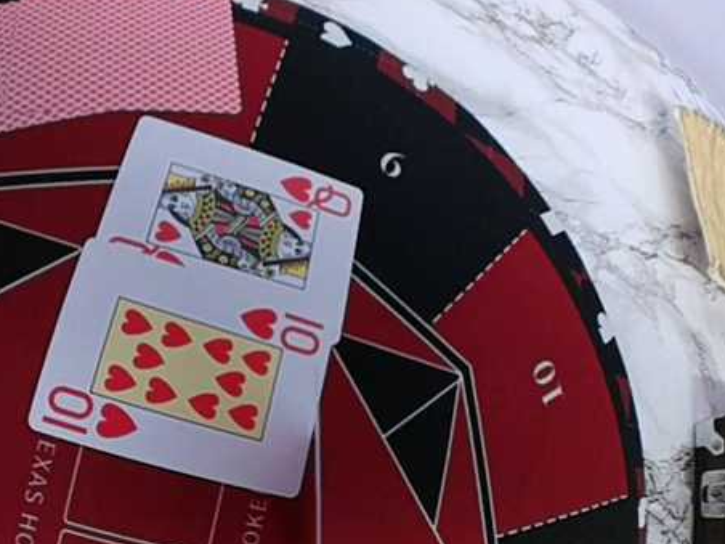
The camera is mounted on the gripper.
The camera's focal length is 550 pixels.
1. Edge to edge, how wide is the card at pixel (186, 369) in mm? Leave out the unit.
88
